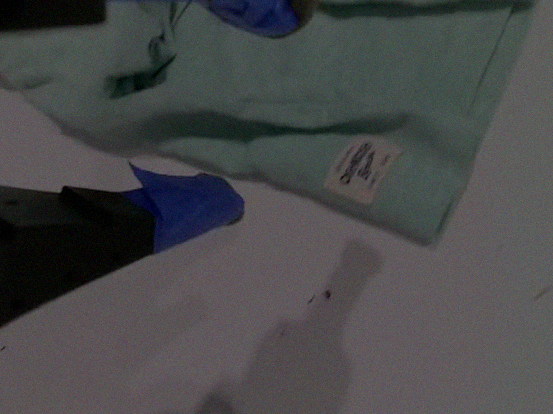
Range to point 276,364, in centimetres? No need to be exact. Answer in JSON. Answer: {"estimate_cm": 18}
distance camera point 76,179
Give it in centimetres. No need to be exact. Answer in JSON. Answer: {"estimate_cm": 25}
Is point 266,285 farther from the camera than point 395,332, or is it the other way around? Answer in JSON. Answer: {"estimate": "point 266,285"}
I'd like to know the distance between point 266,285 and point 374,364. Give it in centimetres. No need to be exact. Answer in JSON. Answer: {"estimate_cm": 5}
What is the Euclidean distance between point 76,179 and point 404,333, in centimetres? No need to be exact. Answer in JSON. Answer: {"estimate_cm": 18}
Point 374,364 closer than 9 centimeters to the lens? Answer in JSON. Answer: {"estimate": false}
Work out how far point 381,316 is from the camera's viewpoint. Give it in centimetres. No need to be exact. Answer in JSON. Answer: {"estimate_cm": 16}
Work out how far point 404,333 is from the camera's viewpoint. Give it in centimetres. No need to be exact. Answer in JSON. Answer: {"estimate_cm": 16}
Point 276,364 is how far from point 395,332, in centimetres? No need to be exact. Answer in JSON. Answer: {"estimate_cm": 5}
